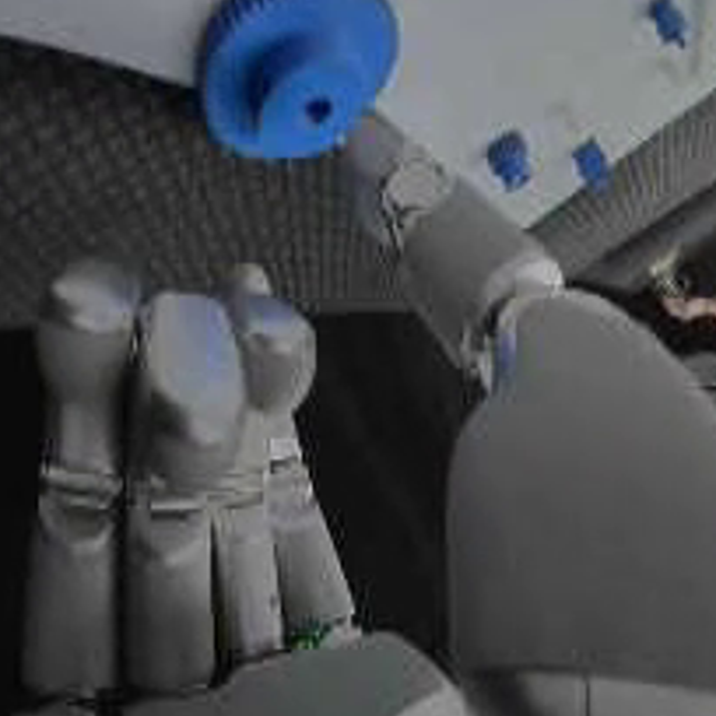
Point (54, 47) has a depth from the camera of 10 centimetres.
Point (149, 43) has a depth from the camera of 11 centimetres.
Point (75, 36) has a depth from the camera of 10 centimetres.
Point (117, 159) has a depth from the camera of 14 centimetres.
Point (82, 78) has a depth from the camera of 11 centimetres.
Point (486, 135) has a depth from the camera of 22 centimetres.
